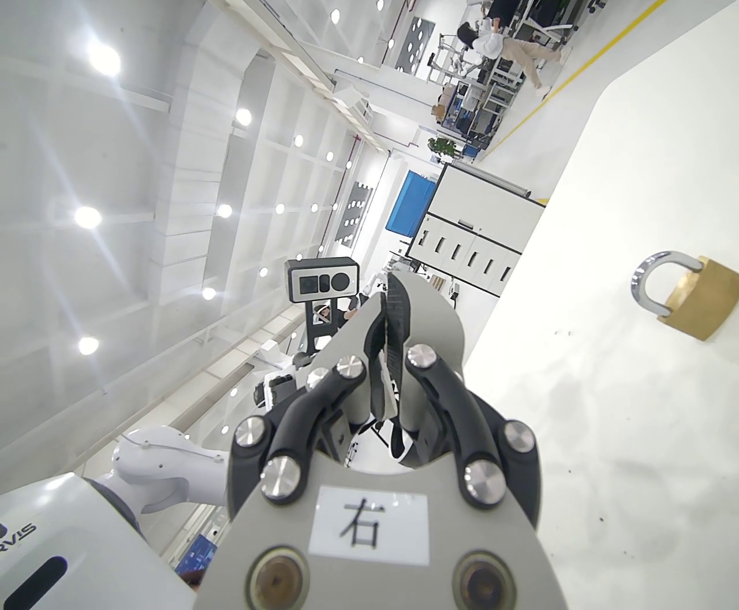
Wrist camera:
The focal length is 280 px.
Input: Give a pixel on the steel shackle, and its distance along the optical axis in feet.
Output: 638,281, 0.5 ft
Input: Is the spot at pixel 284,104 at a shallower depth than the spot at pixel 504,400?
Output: No
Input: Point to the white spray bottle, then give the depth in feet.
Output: White spray bottle not found
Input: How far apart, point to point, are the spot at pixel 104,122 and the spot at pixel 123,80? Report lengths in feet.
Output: 1.3
